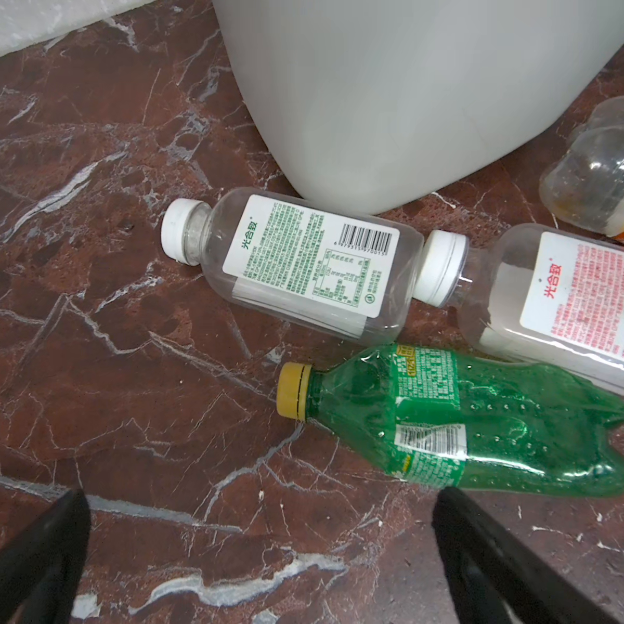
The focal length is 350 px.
**Question:** Does the direction the gripper faces take it within 50 millimetres of the crushed green bottle seen at (467,427)? (yes/no)
**Answer:** no

**Question:** How far forward must the end effector still travel before its fingertips draw level with the crushed green bottle seen at (467,427), in millimeters?
**Answer:** Around 61 millimetres forward.

